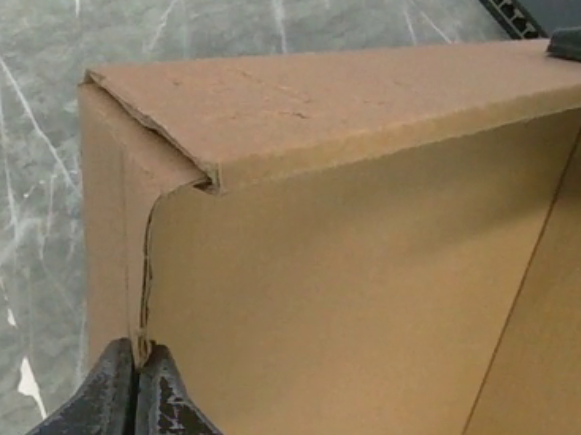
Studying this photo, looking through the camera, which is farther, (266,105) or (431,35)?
(431,35)

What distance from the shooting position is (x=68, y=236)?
0.393 metres

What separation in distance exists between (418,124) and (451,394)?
195mm

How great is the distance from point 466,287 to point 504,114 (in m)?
0.133

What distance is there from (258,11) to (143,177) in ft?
1.398

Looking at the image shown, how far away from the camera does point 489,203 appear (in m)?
0.251

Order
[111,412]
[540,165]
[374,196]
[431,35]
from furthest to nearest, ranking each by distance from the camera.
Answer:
[431,35] > [540,165] > [374,196] > [111,412]

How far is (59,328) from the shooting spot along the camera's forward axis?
0.371m

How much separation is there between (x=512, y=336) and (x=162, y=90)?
0.664ft

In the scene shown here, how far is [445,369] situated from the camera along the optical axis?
28.4 centimetres

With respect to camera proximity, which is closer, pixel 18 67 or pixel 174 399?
pixel 174 399

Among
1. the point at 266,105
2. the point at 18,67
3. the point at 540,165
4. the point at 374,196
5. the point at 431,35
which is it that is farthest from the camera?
the point at 431,35

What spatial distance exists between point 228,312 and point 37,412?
0.661ft

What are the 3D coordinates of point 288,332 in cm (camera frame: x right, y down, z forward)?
(-0.1, 3.8, 22.3)

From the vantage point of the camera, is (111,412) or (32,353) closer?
(111,412)

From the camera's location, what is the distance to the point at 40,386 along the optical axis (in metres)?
0.354

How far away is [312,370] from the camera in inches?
9.40

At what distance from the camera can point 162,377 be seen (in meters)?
0.112

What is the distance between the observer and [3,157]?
394mm

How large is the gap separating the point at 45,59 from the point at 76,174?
3.25 inches

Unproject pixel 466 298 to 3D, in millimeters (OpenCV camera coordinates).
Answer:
(64, 31, 269)

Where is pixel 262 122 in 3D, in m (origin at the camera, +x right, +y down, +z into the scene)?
(-0.005, -0.017, 0.124)

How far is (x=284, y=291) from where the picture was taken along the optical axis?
0.214m
